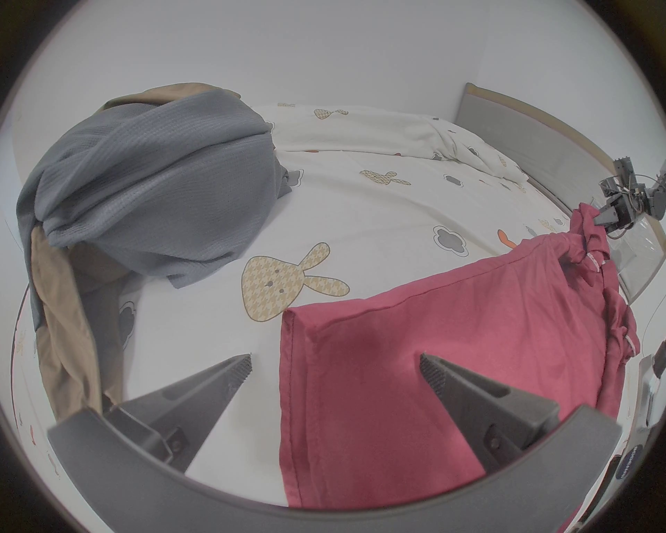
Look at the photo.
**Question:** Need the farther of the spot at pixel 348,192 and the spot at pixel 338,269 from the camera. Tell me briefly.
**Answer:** Probably the spot at pixel 348,192.

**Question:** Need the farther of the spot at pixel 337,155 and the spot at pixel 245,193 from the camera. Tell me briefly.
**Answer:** Probably the spot at pixel 337,155.

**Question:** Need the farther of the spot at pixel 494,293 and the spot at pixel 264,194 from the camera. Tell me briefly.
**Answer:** Probably the spot at pixel 264,194.

